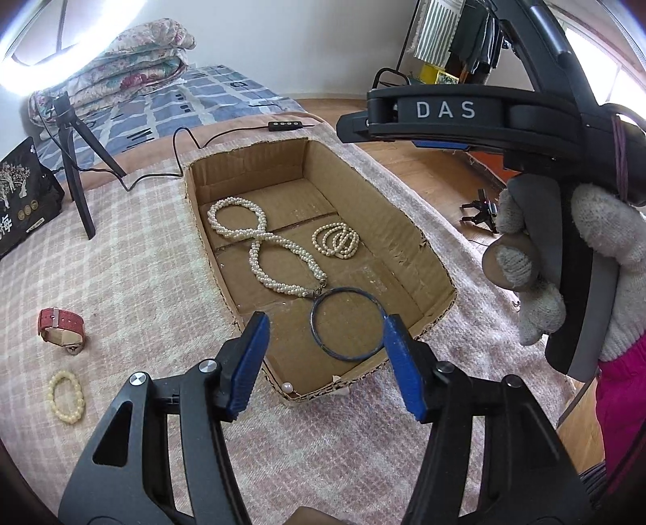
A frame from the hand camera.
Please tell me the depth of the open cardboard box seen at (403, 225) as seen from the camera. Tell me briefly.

22.8 cm or so.

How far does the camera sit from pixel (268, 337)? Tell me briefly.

About 10.6 cm from the camera.

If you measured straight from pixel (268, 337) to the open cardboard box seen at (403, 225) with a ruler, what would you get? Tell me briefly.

17.2 cm or so.

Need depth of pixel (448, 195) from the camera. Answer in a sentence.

Its depth is about 103.3 cm.

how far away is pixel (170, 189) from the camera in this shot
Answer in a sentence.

Pixel (170, 189) sits about 28.3 cm away.

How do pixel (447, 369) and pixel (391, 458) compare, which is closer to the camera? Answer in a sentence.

It's pixel (447, 369).

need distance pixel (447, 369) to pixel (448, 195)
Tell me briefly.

Around 114.6 cm, point to point.

